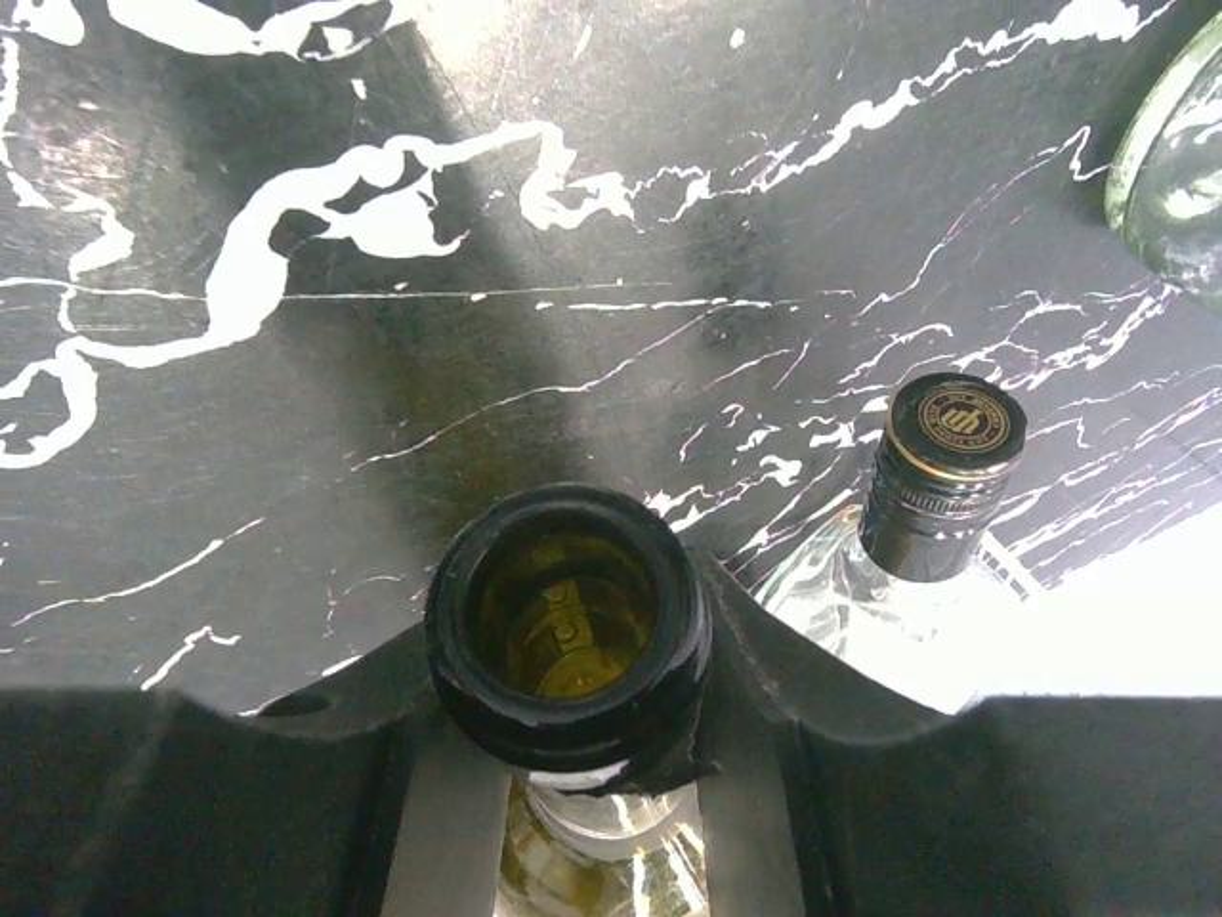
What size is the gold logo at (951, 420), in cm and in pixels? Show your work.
Real size ≈ 1.8 cm
Opposite edges: (919, 420), (1009, 420)
Size in the image = 1009 - 919 = 90 px
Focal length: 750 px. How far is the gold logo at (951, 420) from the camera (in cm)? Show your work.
Distance = focal length · real size / size in the image = 750 · 1.8 / 90 = 15.0 cm
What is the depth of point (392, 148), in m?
0.120
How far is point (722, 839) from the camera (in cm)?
9.7
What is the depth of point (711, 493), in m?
0.232
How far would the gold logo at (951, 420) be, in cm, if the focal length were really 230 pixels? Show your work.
Distance = focal length · real size / size in the image = 230 · 1.8 / 90 = 4.6 cm
